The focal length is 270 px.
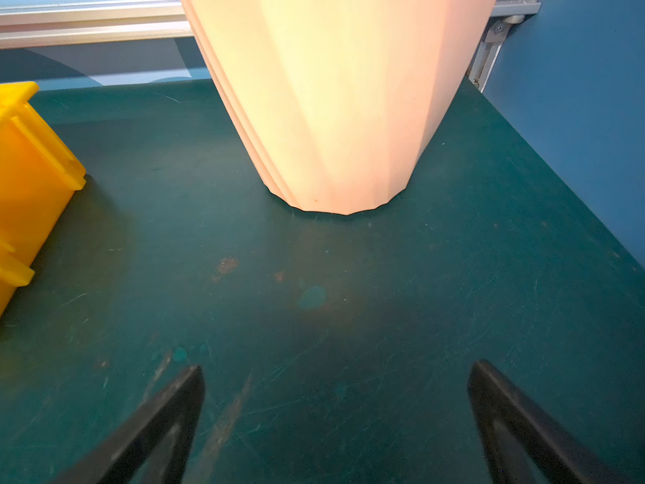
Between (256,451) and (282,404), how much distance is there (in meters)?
0.023

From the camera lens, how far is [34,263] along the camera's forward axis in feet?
0.682

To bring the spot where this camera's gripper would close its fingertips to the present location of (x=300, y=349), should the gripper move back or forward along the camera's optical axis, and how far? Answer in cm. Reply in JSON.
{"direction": "forward", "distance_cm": 7.7}

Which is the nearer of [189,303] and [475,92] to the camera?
[189,303]

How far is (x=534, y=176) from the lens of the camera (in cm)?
27.3

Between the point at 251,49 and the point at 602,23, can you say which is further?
the point at 602,23

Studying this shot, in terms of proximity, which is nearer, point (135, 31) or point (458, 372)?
point (458, 372)

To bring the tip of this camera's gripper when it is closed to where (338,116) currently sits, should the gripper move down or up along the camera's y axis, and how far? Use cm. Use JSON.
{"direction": "up", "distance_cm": 11.0}

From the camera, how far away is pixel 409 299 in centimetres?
19.4

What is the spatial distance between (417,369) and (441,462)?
42 millimetres

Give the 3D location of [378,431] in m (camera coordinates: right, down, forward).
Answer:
(0.030, 0.095, 0.149)

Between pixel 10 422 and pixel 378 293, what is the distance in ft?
0.726

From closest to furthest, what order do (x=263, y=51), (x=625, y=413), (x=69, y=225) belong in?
(x=263, y=51), (x=625, y=413), (x=69, y=225)

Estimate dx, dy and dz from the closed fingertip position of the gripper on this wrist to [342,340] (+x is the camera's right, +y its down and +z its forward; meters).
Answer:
(0.007, 0.010, 0.081)

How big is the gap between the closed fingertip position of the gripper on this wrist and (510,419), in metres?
0.051

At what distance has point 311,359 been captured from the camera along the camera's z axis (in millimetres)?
170

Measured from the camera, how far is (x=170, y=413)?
80mm

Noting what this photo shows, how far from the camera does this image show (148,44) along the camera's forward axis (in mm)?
350

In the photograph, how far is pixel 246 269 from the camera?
0.206 m

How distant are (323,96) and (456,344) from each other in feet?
0.526

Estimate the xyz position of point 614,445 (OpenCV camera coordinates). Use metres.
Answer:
(0.155, 0.100, 0.146)

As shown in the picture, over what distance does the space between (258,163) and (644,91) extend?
33.3cm

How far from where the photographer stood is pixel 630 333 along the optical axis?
181 mm

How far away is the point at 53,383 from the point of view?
0.527 feet

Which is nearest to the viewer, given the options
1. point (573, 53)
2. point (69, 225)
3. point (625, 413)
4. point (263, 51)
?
point (263, 51)

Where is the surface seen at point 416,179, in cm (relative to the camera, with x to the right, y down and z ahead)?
(9.3, -5.9, 26.8)

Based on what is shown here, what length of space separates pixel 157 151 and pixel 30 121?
9.5 cm
